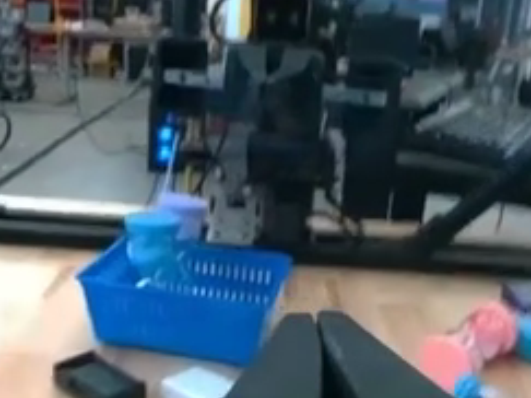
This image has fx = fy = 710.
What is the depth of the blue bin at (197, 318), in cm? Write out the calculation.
Physical size ≈ 14.9 cm
Edge pixels: (78, 279), (272, 312)
Size in pixels = sqrt((272 - 78)^2 + (312 - 279)^2) = 197 px
Distance from the camera = focal length * physical size / size in pixels = 710 * 14.9 / 197 = 53.7 cm
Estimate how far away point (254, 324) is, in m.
0.522
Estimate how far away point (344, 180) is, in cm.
107.2
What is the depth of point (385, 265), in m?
0.754
